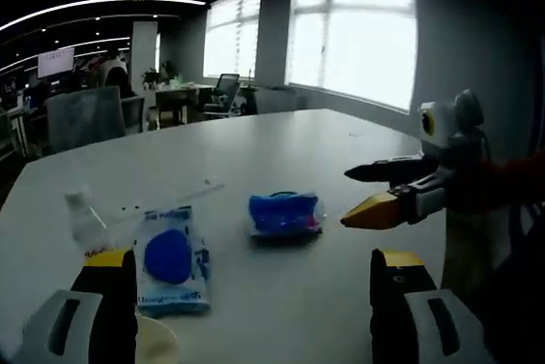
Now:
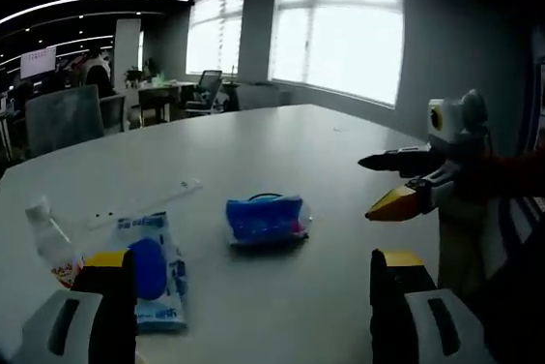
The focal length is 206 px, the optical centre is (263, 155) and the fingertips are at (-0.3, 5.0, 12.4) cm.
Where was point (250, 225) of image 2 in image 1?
[271, 218]
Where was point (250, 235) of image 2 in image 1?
[270, 228]
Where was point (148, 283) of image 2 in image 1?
[173, 269]
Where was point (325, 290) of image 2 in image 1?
[335, 281]
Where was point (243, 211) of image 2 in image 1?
[264, 206]
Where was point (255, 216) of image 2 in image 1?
[275, 211]
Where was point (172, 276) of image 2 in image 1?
[197, 263]
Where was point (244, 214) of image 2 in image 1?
[266, 209]
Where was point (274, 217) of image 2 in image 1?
[292, 212]
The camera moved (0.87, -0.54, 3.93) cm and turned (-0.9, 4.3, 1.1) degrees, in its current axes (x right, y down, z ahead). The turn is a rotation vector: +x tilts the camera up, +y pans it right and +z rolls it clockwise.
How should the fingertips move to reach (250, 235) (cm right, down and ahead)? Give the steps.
Match in image 1: (270, 228)
Lens distortion: too large to triangulate
Depth ~ 31.6 cm
Right of the camera ~ -2.1 cm
Down from the camera ~ 12.9 cm
From the fingertips = (right, down, depth) - fingertips = (-2.1, 12.9, 31.6) - (-0.3, 5.0, 12.4) = (-1.8, 7.9, 19.2) cm
Is that point where the fingertips would close? no
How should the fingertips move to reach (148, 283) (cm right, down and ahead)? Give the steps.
Match in image 1: (173, 269)
Lens distortion: too large to triangulate
Depth ~ 22.2 cm
Right of the camera ~ -16.7 cm
Down from the camera ~ 18.4 cm
From the fingertips = (right, down, depth) - fingertips = (-16.7, 18.4, 22.2) - (-0.3, 5.0, 12.4) = (-16.4, 13.4, 9.8) cm
Is that point where the fingertips would close? no
